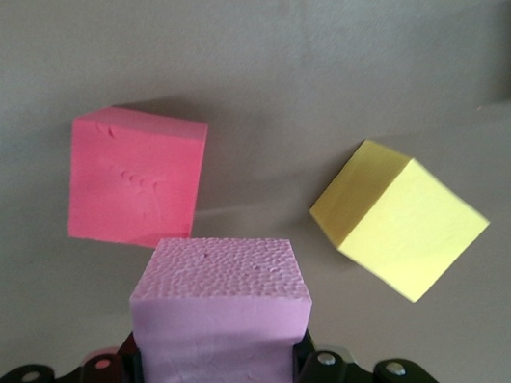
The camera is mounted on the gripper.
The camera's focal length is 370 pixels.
To set a cup at the far left of the pair in the image, next to which object should it go, the red block at (x=135, y=177) or the yellow block at (x=399, y=218)?
Answer: the red block
Suppose something hits the yellow block at (x=399, y=218) on the side next to the red block at (x=135, y=177). Does the yellow block at (x=399, y=218) move right or left in the image?
Answer: right
